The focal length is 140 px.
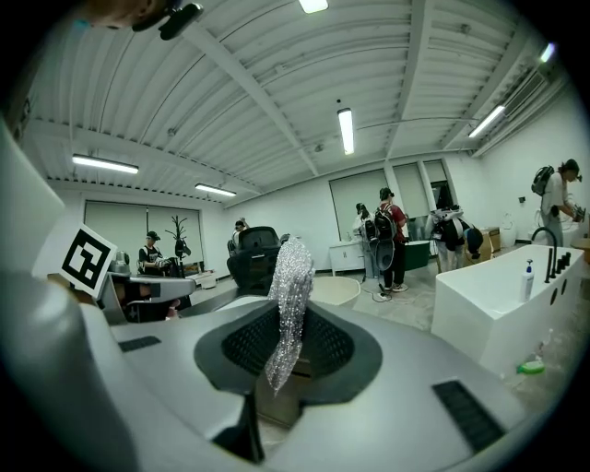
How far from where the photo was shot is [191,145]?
72.98 inches

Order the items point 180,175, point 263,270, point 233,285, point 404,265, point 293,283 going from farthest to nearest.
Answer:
point 233,285
point 180,175
point 404,265
point 263,270
point 293,283

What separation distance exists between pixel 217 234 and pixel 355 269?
4.677 metres

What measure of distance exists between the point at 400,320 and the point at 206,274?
453.9cm

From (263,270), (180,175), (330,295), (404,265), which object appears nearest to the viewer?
(330,295)

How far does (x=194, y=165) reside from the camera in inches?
92.22

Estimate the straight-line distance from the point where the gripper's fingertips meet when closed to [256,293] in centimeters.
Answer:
84.4

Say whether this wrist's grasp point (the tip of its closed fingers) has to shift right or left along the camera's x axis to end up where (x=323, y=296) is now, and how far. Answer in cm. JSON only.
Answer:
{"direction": "right", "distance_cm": 15.1}

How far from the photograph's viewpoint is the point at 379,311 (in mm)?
1492

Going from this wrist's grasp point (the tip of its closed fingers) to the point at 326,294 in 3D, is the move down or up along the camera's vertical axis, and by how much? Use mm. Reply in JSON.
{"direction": "down", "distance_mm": 241}

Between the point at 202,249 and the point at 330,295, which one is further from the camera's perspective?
the point at 202,249

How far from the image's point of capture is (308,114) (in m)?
1.777

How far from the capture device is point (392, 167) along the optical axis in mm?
3086

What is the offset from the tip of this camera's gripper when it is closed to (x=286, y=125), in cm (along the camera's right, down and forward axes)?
(-9.3, -168.1, 170.9)

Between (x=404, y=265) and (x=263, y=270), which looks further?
(x=404, y=265)

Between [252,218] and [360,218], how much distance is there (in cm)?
343.9

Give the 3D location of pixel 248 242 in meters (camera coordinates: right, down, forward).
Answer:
(-0.335, 0.078, 1.018)

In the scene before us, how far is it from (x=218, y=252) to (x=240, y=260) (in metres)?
4.394

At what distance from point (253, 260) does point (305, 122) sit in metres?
2.291

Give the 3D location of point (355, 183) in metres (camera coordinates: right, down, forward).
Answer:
(1.733, -1.350, 3.551)

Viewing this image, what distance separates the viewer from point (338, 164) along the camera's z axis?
343.3 cm

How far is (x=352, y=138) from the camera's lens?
1.988 m

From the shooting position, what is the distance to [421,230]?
9.408ft

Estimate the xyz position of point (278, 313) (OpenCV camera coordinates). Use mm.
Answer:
(-10, 58, 90)

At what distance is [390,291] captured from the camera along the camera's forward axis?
186.2 centimetres

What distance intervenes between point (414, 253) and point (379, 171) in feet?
7.609

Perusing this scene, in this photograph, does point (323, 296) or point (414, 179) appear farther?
point (414, 179)
